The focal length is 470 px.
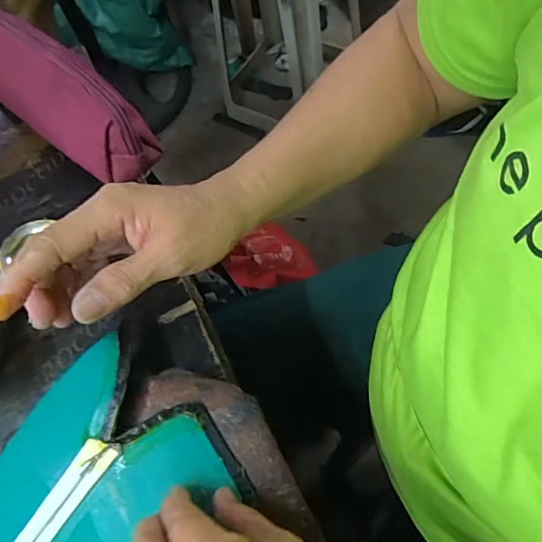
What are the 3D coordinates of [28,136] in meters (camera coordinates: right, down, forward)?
(-0.224, -0.123, 0.479)

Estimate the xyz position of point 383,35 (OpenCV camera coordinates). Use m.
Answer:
(0.083, -0.172, 0.355)

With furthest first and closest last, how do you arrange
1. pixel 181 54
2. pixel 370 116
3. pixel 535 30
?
pixel 181 54 → pixel 370 116 → pixel 535 30

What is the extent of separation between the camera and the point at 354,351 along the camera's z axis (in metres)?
0.503

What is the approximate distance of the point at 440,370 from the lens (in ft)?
0.915

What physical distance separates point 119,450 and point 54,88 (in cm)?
30.2

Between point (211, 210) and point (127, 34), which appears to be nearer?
point (211, 210)

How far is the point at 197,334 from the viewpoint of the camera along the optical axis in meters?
0.357

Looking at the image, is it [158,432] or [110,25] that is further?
[110,25]

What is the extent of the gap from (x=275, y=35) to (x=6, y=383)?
1.459 meters

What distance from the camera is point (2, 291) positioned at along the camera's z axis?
0.254 metres

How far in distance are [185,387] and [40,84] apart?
0.291 meters

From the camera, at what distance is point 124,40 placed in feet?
4.766

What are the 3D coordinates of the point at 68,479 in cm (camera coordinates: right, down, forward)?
(-12.2, 12.7, 29.2)

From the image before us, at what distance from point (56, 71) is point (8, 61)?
62 millimetres

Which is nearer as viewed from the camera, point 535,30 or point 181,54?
point 535,30

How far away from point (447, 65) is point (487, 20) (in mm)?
51

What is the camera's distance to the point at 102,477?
11.40 inches

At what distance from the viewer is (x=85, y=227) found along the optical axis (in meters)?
0.271

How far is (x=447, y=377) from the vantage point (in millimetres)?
267

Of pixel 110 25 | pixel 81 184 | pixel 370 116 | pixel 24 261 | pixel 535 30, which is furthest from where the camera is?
pixel 110 25

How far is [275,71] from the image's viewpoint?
1.540m

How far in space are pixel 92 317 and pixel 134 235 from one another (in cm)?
5.2
